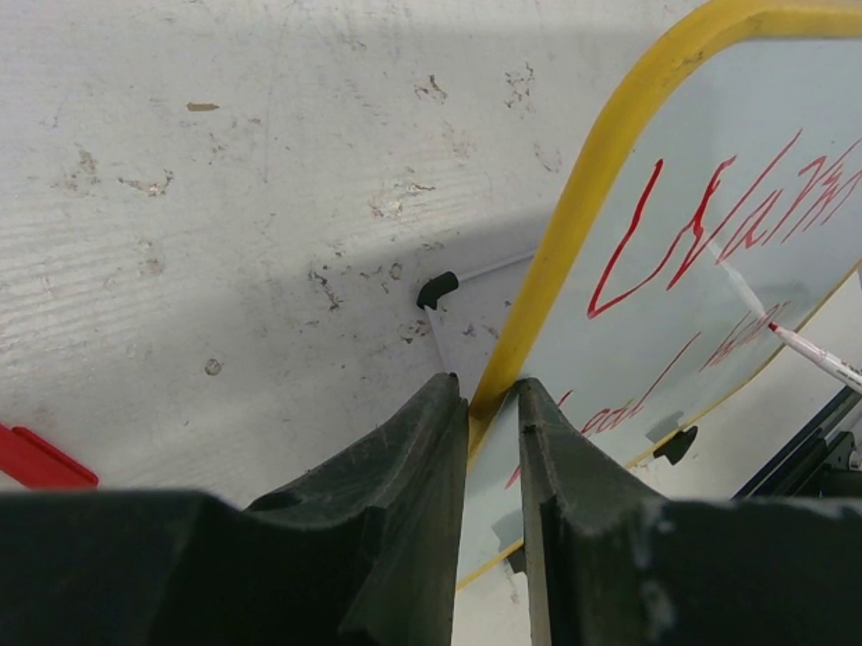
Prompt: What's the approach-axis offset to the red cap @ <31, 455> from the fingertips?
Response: 0.009 m

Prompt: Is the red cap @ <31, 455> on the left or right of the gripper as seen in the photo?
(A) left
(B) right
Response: (A)

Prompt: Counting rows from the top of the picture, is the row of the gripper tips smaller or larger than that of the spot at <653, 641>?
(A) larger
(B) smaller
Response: (B)

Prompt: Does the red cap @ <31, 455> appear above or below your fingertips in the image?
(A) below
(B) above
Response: (A)

